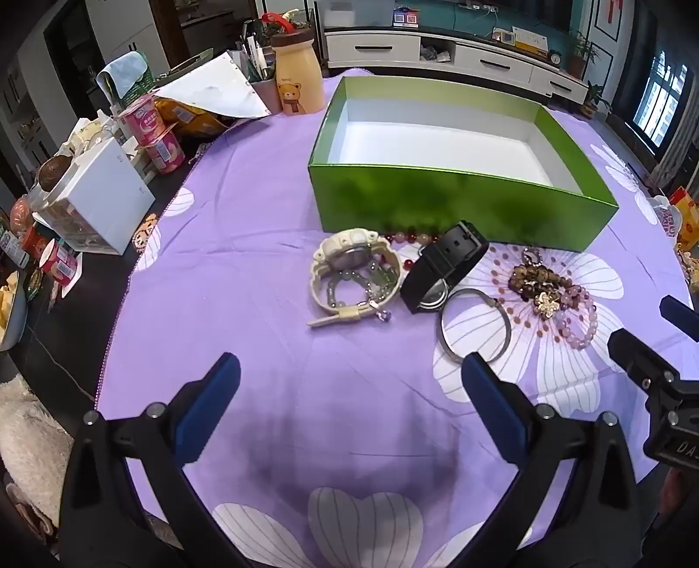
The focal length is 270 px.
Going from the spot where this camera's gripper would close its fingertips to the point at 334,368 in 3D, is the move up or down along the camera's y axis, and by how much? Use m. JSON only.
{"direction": "down", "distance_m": 0.027}

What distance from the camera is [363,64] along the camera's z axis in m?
1.36

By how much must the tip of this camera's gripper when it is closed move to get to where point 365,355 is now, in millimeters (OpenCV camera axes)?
(11, 18, 48)

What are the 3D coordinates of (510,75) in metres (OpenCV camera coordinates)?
(1.134, -1.416, 1.212)

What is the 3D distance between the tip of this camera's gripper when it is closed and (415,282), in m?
0.07

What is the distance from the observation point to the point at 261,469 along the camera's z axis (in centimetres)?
14.1

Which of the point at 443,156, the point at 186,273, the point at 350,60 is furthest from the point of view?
the point at 350,60

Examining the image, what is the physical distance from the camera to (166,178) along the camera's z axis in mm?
318

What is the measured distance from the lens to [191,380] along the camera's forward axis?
0.17 m

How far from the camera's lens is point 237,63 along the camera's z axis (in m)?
0.31

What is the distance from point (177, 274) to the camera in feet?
0.73

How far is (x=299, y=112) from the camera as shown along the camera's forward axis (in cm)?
35.2

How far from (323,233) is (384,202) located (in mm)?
65

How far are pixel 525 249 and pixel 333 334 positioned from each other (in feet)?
0.61

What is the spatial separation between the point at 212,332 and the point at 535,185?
273mm

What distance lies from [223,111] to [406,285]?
1.078 feet

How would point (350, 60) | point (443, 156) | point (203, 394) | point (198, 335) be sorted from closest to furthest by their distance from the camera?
point (203, 394) < point (198, 335) < point (443, 156) < point (350, 60)

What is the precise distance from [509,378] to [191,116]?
476mm

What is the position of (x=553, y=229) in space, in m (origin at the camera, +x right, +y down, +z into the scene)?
(0.183, -0.043, 0.186)

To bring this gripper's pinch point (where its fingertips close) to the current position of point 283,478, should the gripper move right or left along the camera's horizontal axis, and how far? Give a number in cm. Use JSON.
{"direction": "left", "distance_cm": 4.4}

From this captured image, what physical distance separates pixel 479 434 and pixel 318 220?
0.22 m

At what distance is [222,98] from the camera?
308 millimetres

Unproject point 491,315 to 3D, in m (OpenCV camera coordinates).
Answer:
(0.109, 0.029, 0.184)

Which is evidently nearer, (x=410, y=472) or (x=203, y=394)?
(x=203, y=394)

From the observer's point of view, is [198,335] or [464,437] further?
[198,335]

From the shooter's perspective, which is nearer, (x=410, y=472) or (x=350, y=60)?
(x=410, y=472)

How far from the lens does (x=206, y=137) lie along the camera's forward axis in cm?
35.7
